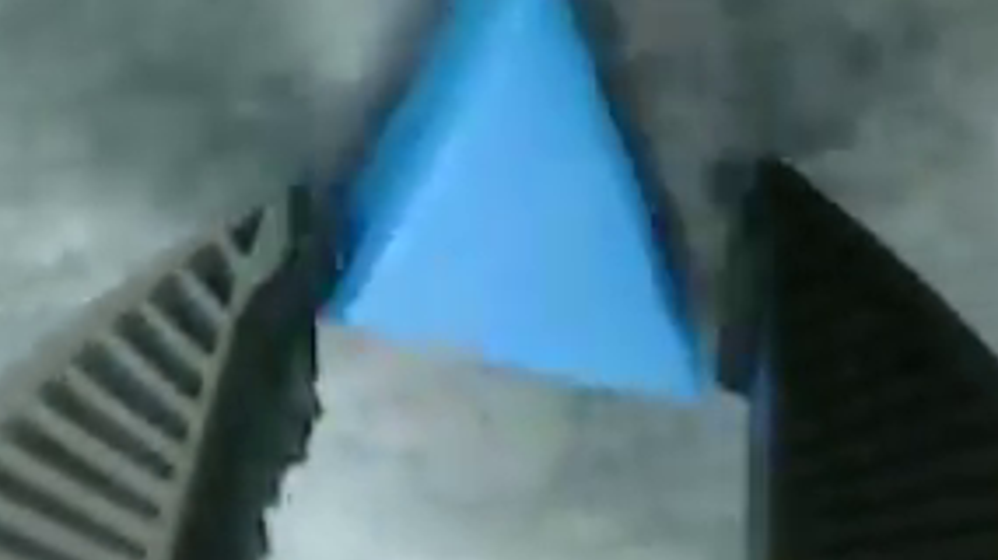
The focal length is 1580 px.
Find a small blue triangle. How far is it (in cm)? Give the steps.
Location: (513, 187)
Edges: (352, 235), (625, 146)
Span in pixels = sqrt((625 - 352)^2 + (235 - 146)^2) = 287 px
Physical span ≈ 2.1 cm
Depth = focal length * physical span / span in pixels = 1580 * 2.1 / 287 = 11.6 cm
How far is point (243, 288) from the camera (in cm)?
10.8
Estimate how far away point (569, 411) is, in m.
0.136
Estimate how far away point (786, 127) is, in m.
0.119
